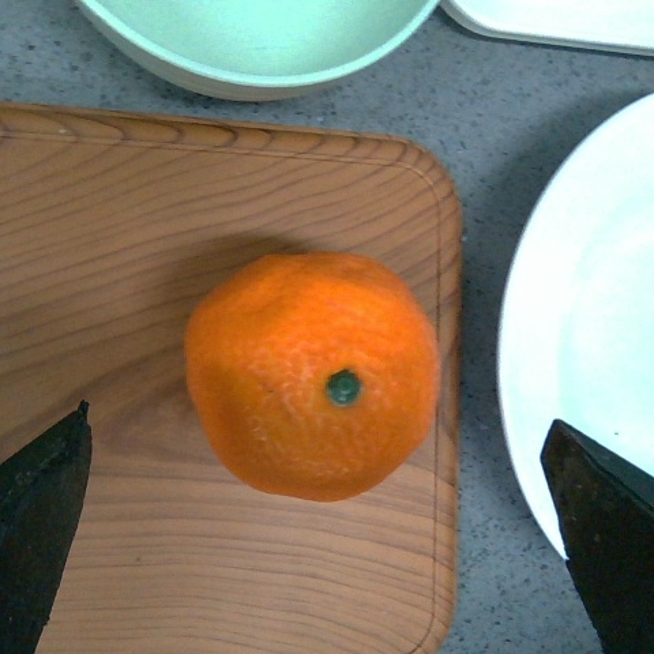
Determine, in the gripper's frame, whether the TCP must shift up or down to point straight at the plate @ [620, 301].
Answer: It's down.
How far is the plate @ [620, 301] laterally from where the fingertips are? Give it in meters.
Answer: Best guess: 0.146 meters to the right.
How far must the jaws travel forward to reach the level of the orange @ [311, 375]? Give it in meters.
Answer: Close to 0.029 meters.
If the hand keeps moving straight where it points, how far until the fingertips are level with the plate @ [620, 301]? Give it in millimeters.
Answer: 133 millimeters in the pointing direction.
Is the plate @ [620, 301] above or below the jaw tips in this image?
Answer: The plate @ [620, 301] appears above the jaw tips in the image.
